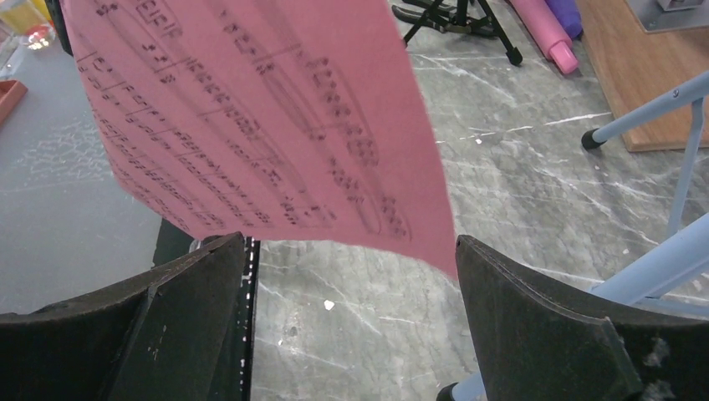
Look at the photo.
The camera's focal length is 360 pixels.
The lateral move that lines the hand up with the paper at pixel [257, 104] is 0.039 metres left.
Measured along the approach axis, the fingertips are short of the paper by 0.050 metres.
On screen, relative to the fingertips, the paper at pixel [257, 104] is higher.
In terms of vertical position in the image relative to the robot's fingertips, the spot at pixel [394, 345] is further down.
